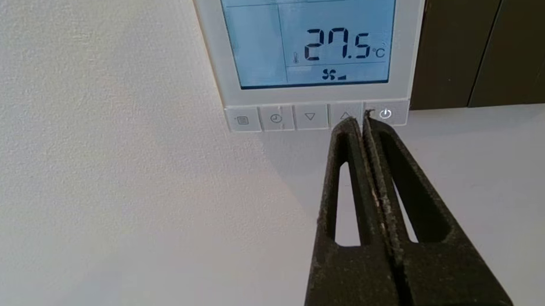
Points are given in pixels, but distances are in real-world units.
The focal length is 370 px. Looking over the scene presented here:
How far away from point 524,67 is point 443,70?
0.038 m

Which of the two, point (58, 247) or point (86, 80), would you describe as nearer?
point (86, 80)

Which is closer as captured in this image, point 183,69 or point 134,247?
point 183,69

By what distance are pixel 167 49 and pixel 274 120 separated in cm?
6.5

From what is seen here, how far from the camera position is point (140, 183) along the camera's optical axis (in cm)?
24.9

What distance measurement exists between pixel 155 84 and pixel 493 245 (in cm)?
26.4

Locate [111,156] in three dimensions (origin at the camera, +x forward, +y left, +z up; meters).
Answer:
(0.236, 0.096, -0.002)

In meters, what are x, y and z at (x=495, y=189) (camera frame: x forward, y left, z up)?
(0.234, -0.148, -0.025)

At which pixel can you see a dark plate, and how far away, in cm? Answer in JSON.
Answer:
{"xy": [516, 18], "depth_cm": 14.7}

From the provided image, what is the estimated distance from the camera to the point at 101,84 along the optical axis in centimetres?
20.4

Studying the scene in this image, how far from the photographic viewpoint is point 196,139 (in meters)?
0.224

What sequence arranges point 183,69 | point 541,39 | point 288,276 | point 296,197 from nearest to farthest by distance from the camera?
point 541,39 < point 183,69 < point 296,197 < point 288,276

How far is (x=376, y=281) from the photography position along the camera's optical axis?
0.242 ft

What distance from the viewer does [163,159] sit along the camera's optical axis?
0.771 feet

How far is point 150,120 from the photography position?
217 millimetres

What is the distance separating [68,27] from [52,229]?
16.2 cm

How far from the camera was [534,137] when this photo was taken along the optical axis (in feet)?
0.674

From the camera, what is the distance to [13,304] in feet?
1.163

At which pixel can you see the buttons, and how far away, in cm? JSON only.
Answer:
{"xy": [310, 118], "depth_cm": 17.3}
